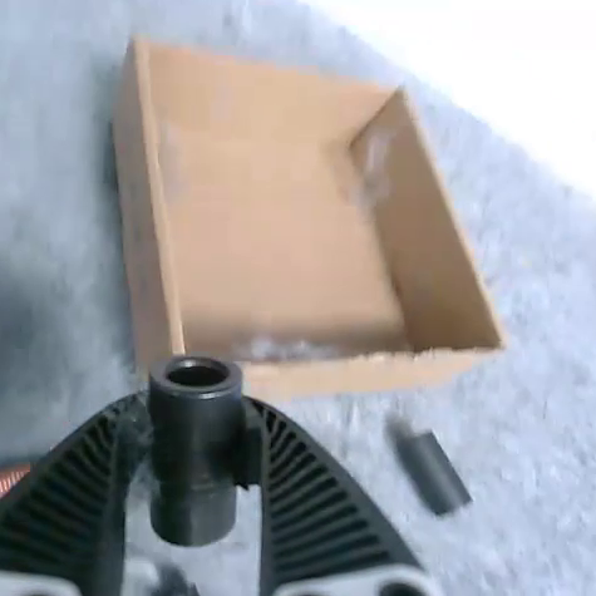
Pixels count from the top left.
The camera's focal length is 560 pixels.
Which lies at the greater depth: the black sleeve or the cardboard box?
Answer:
The farther one is the cardboard box.
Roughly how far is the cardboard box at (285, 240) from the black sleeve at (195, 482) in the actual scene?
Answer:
roughly 197 millimetres
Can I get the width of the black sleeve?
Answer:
Looks like 22 millimetres.
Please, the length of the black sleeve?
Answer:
It measures roughly 39 millimetres.
